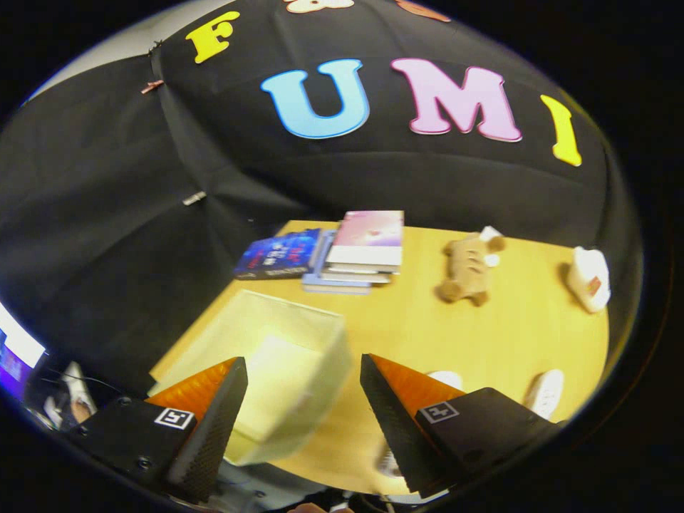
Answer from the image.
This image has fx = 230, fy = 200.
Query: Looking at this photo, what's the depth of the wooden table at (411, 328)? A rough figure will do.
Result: About 45 cm
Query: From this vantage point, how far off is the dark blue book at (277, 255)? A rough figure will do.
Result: About 65 cm
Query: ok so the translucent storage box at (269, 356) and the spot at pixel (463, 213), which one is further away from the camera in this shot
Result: The spot at pixel (463, 213)
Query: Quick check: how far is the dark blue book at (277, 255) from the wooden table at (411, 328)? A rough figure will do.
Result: About 42 cm
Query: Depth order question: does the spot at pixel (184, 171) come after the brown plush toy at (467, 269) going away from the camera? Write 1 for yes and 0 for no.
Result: 1
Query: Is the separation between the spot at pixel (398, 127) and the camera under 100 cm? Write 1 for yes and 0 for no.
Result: 1
